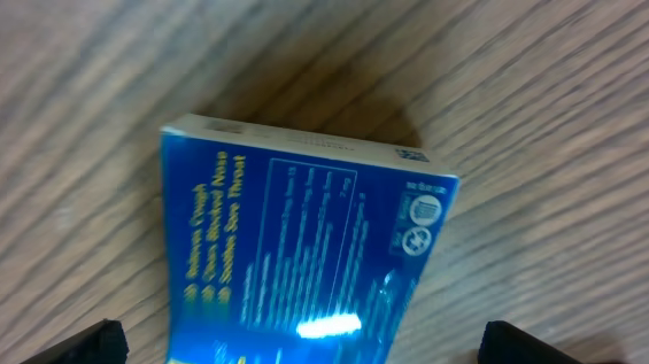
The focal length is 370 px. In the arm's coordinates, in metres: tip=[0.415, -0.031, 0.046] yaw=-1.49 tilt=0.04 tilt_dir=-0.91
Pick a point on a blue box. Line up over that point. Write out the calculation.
Blue box: pixel (304, 213)
Where the gripper would land: (295, 295)
Offset right in the picture ≈ 0.003 m
Offset up in the picture ≈ 0.027 m
Picture right, in the arm's axes = (cos(yaw), sin(yaw)) = (cos(-1.49), sin(-1.49)) = (0.081, -0.997)
Picture up, in the arm's axes = (-sin(yaw), cos(yaw)) = (0.997, 0.081)
Move = offset right * picture right + offset up * picture up = 0.003 * (0.081, -0.997) + 0.027 * (0.997, 0.081) = (0.027, -0.001) m
New position = tip + move = (0.415, -0.031) + (0.027, -0.001) = (0.442, -0.032) m
Length of the move = sqrt(0.027^2 + (-0.001)^2) = 0.027 m
Lined up to begin with (within 0.02 m)? 0.027 >= 0.02, so no
